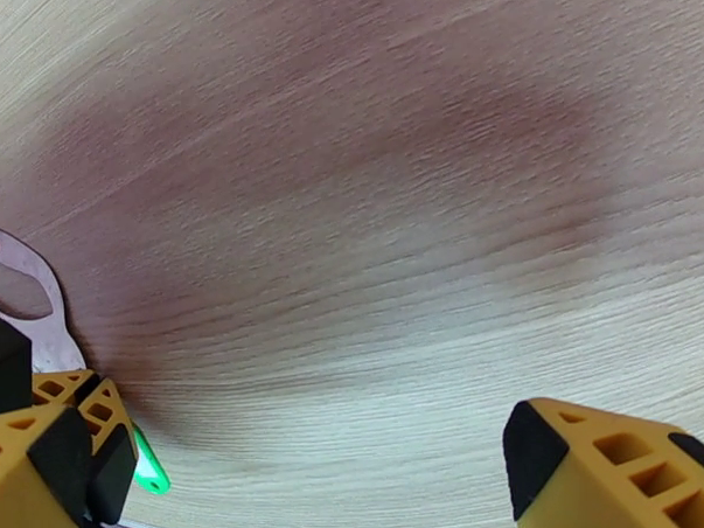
For the tool to point directly at the green-tagged key at pixel <148, 470>, does it move up or down in the camera picture? Format: JSON
Answer: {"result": "down"}
Do I correct left or right to get aligned with the green-tagged key at pixel <148, 470>? Format: JSON
Answer: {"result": "left"}
